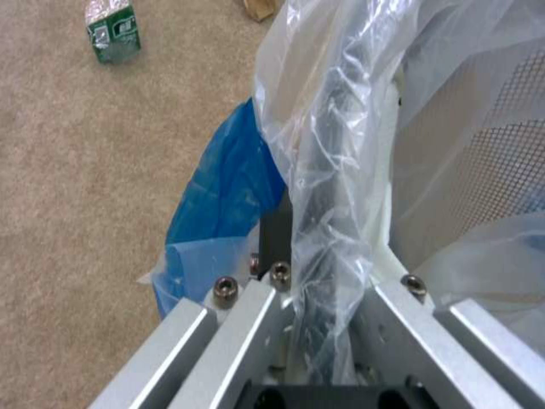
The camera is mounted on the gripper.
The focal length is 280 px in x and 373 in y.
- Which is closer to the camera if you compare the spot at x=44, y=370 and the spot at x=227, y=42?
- the spot at x=44, y=370
